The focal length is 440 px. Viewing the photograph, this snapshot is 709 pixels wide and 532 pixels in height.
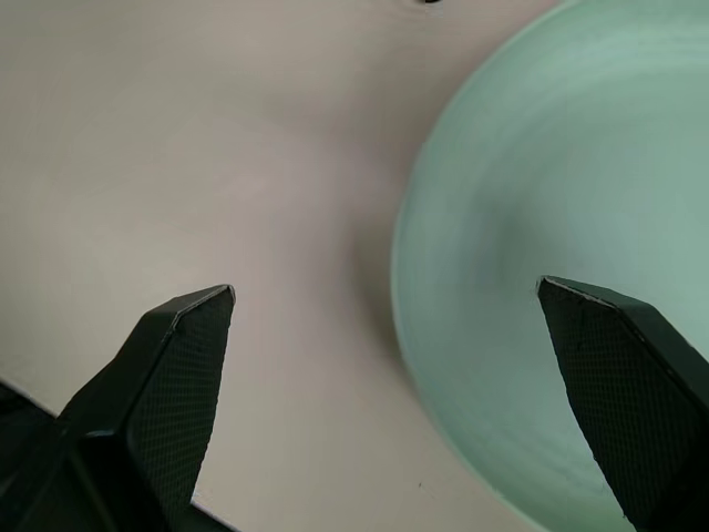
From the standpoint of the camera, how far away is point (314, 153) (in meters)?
0.187

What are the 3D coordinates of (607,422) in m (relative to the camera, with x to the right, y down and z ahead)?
(0.045, 0.027, 0.076)

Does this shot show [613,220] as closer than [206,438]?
No

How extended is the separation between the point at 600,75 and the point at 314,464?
175 millimetres

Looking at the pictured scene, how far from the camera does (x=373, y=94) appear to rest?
18.8cm

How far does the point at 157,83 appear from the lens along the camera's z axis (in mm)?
198

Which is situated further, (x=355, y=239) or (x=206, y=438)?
(x=355, y=239)

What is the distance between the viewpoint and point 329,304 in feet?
0.566

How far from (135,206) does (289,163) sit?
6.8 centimetres

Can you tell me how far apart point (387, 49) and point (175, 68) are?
97mm

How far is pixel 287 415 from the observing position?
16.5 centimetres

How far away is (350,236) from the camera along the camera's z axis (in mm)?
177

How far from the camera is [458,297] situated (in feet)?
0.537

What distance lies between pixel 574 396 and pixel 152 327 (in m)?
0.080

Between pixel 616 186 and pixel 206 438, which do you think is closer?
pixel 206 438

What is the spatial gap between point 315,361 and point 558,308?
9.8 centimetres

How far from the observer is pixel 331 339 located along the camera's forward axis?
17.0 cm

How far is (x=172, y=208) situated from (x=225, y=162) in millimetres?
30

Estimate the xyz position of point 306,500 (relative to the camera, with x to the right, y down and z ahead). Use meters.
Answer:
(-0.015, 0.085, 0.159)

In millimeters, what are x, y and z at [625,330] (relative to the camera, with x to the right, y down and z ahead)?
(45, 11, 71)

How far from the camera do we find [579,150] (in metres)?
0.161
